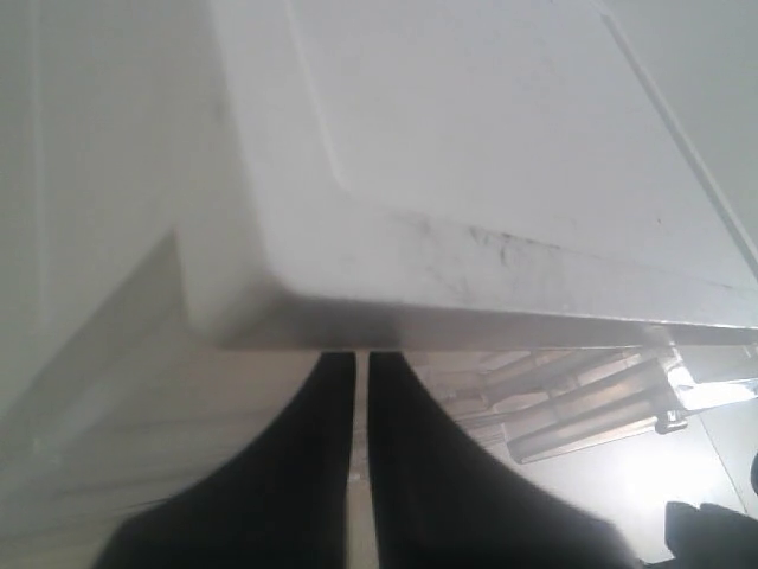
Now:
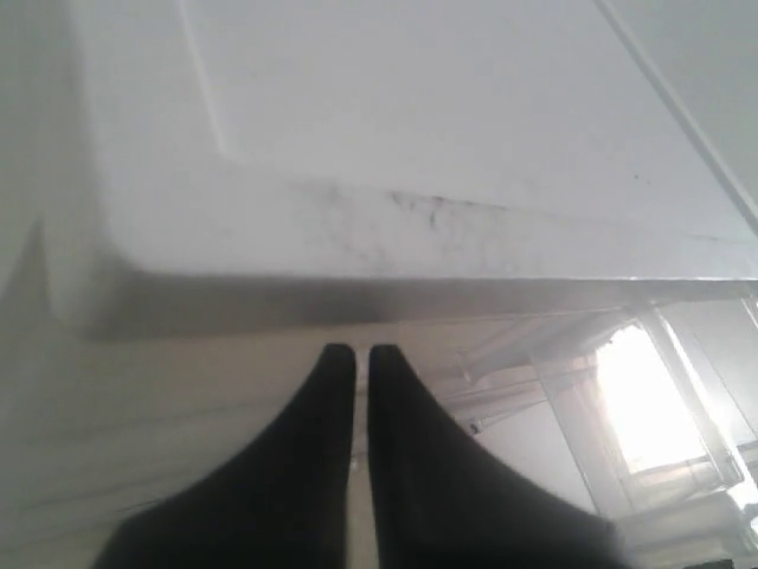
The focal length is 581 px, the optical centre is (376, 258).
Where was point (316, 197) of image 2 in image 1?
[414, 230]
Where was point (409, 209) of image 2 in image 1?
[484, 244]
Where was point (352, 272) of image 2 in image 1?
[444, 301]
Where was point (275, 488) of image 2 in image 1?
on the gripper
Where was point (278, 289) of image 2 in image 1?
[386, 314]
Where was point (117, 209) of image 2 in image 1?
[272, 235]
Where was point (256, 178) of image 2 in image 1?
[368, 210]
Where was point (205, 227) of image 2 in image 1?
[334, 254]
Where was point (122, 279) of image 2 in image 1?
[274, 297]
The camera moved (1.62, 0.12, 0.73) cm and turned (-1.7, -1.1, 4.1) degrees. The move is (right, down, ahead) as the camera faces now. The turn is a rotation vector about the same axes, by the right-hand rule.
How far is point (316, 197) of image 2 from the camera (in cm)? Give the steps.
In image 1: (414, 230)
Lens distortion: small
Without the rotation = (414, 230) rotated by (1.7, 1.1, -4.1) degrees = (423, 210)
Disparity in x = 423 - 316 = 107 px
Pixels from centre = 423 - 376 = 47 px
Depth = (focal length · move right - pixels from centre · move ahead) / disparity = (581 · 1.62 - 47 · 0.73) / 107 = (941.22 - 34.31) / 107 = 906.91 / 107 = 8.5 cm
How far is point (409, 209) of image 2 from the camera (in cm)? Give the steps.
In image 1: (484, 244)
Lens distortion: small
Without the rotation = (484, 244) rotated by (1.7, 1.1, -4.1) degrees = (494, 219)
Disparity in x = 494 - 409 = 85 px
Pixels from centre = 494 - 376 = 118 px
Depth = (focal length · move right - pixels from centre · move ahead) / disparity = (581 · 1.62 - 118 · 0.73) / 85 = (941.22 - 86.14) / 85 = 855.08 / 85 = 10.1 cm
